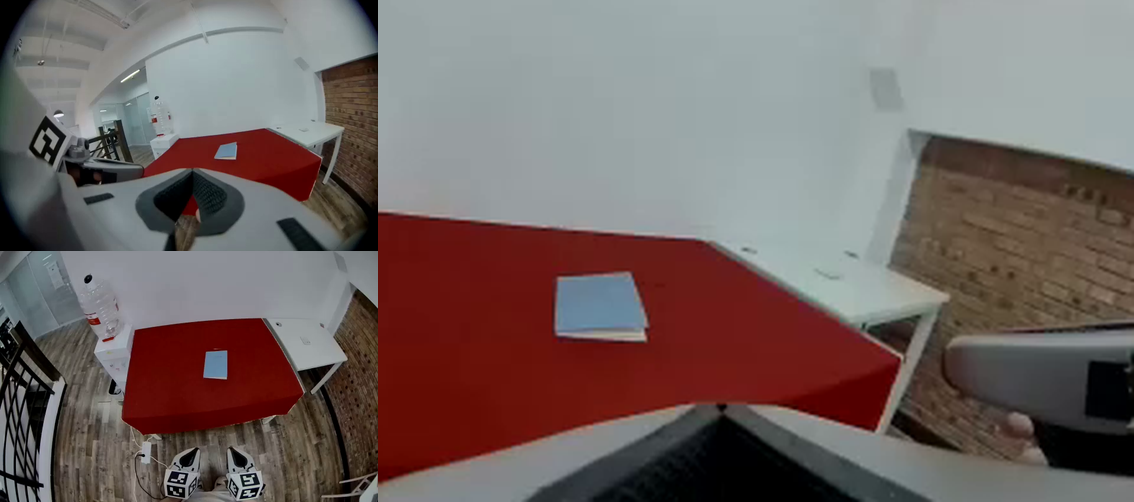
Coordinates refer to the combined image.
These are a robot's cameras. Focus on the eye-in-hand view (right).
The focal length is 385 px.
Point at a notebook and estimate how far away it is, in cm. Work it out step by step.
Pixel: (605, 305)
Endpoints: (556, 306), (643, 306)
Apparent size = 643 - 556 = 87 px
True size: about 15.4 cm
Depth = focal length * true size / apparent size = 385 * 15.4 / 87 = 68.1 cm
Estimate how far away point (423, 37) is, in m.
0.748
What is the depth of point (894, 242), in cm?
196.1
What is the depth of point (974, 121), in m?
1.515
